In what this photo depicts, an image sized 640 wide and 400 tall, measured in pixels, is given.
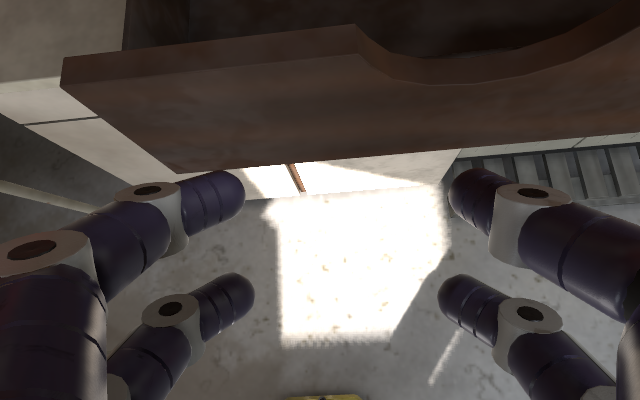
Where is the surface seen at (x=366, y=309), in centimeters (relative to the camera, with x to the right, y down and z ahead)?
(16.0, 37.7, 131.5)

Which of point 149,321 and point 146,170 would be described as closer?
point 149,321

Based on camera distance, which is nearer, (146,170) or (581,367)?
(581,367)

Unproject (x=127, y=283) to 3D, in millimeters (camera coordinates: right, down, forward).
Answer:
(-66, 29, 131)

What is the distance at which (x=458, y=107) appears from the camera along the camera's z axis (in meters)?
0.237

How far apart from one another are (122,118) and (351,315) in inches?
47.15

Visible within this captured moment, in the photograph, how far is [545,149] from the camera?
1215mm

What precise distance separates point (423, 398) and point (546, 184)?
31.63 inches

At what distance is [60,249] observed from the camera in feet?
0.357

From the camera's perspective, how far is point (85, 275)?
10.5 cm

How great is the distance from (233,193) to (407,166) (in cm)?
104.5

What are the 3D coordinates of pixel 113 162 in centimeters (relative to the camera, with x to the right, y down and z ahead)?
(-54.7, -9.9, 101.0)

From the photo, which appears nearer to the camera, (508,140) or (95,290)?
(95,290)

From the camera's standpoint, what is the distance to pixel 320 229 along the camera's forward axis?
140.6 centimetres

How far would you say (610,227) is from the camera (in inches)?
4.54

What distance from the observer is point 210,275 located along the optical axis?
139.7 centimetres

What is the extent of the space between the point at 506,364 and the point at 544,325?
2.5 cm

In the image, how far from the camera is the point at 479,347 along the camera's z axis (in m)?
1.250

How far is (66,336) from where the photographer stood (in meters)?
0.078

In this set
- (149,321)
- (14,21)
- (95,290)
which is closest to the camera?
(95,290)

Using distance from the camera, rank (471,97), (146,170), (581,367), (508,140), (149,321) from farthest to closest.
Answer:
(146,170) > (508,140) > (471,97) > (149,321) > (581,367)

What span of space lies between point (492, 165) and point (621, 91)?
1110 millimetres

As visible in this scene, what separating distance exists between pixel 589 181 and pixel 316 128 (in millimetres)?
1302
